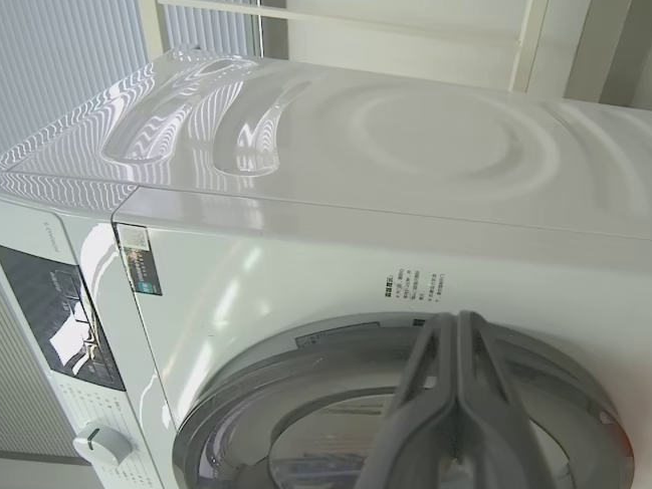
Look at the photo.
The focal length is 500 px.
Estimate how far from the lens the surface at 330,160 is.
Approximately 0.542m.
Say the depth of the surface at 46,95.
Approximately 1.666m.
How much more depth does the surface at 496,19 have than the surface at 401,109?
Approximately 0.557m.
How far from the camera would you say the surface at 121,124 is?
Approximately 0.601m.
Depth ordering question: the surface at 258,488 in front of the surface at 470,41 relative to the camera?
Yes.
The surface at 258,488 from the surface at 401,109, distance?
Approximately 0.516m.
